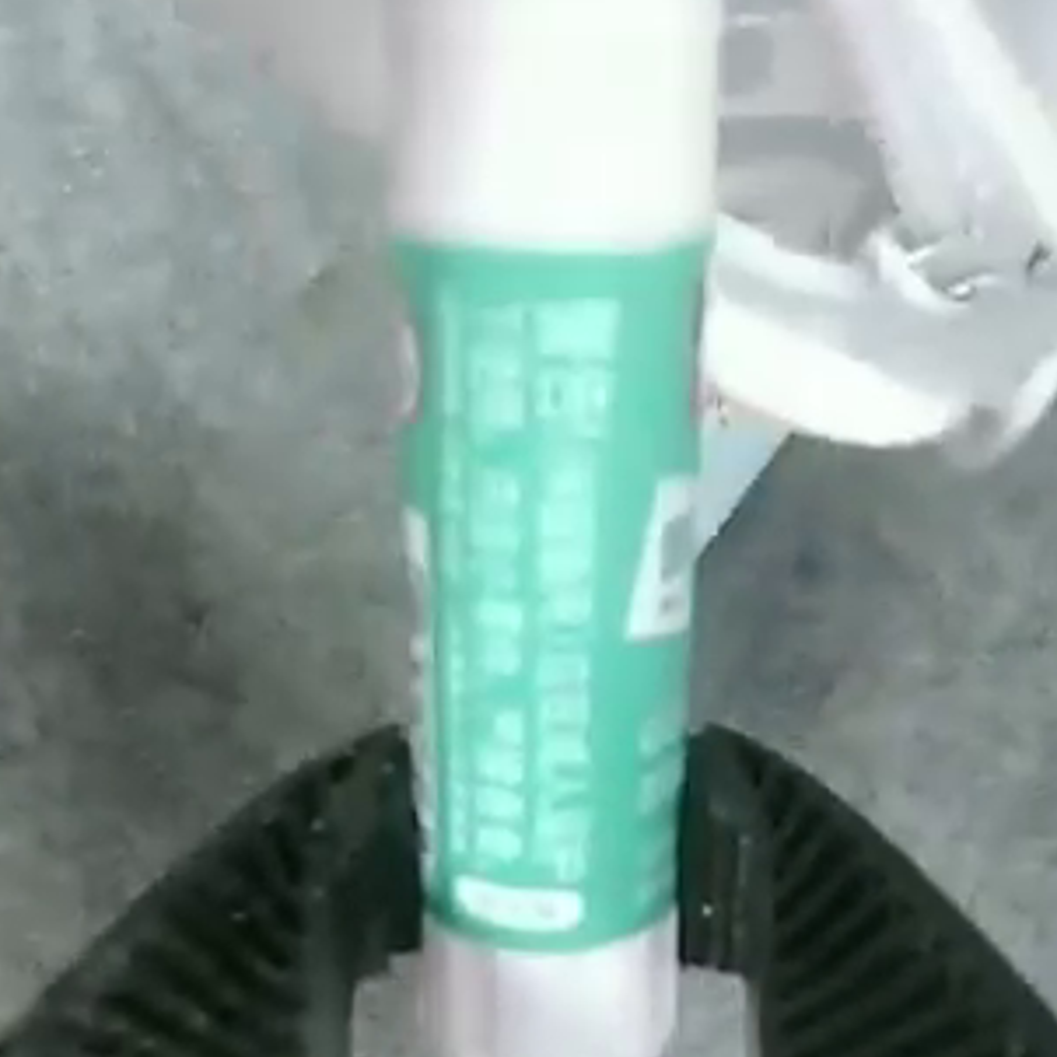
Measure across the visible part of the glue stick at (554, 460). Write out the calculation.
True size ≈ 2.1 cm
Edge pixels: (410, 458), (697, 462)
Size in the image = sqrt((697 - 410)^2 + (462 - 458)^2) = 287 px
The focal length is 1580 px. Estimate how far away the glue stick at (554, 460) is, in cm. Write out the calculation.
Depth = focal length * true size / size in the image = 1580 * 2.1 / 287 = 11.6 cm
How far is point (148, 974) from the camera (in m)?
0.102
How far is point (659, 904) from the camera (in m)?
0.128
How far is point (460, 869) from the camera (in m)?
0.124
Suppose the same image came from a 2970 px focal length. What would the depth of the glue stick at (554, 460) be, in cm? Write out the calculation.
Depth = focal length * true size / size in the image = 2970 * 2.1 / 287 = 21.7 cm
